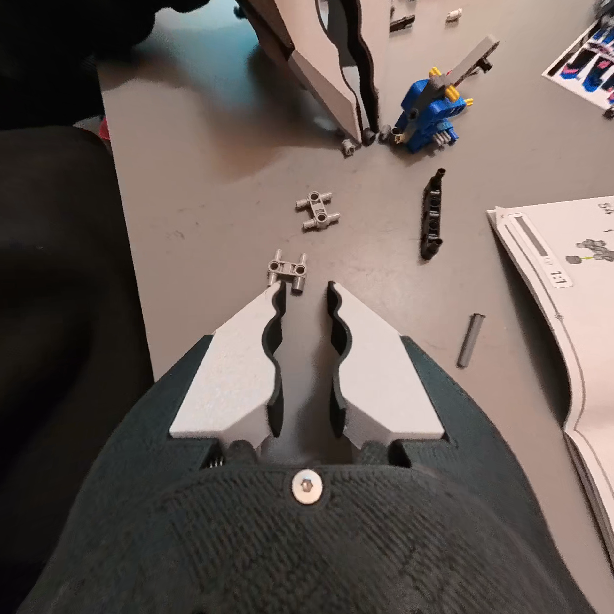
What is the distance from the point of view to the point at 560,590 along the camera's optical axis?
0.135 ft

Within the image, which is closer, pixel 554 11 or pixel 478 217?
pixel 478 217

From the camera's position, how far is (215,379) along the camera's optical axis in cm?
7.6

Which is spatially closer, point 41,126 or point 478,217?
point 478,217

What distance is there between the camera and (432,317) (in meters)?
0.15

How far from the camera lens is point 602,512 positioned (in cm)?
11.8

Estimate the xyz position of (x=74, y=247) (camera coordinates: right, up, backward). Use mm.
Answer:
(-145, 37, -161)

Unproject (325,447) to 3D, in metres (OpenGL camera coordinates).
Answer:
(0.010, -0.073, -0.135)

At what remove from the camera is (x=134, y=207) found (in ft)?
0.58

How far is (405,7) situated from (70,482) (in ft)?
1.36

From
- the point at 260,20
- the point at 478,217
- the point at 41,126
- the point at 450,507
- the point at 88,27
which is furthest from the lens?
the point at 41,126

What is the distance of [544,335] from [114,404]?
25.0 centimetres

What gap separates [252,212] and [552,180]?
199 mm

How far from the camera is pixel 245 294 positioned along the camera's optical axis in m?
0.16

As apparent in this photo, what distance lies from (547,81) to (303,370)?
0.28 m

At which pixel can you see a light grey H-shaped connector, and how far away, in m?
(287, 270), 0.156 m

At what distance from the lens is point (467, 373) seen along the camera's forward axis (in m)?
0.14

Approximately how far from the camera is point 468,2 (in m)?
0.22
